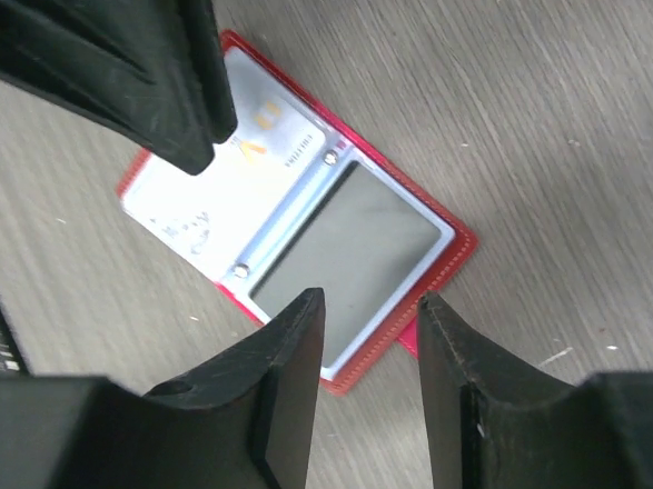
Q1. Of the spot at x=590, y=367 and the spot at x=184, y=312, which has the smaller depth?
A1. I'd say the spot at x=590, y=367.

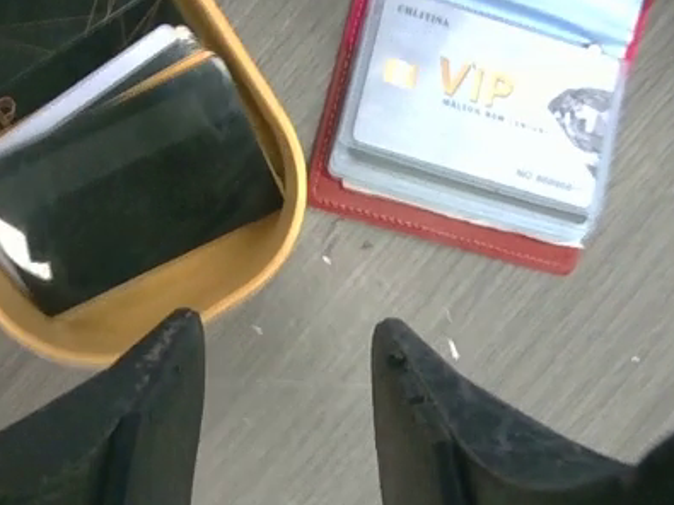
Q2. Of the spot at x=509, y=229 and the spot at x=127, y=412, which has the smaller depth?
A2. I'd say the spot at x=127, y=412.

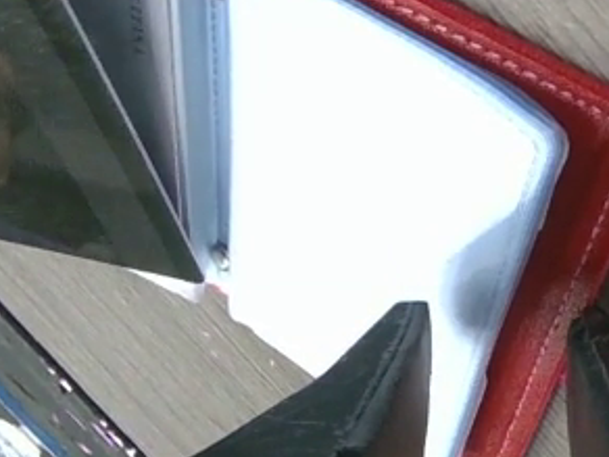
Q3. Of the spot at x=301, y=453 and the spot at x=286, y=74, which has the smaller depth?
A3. I'd say the spot at x=301, y=453.

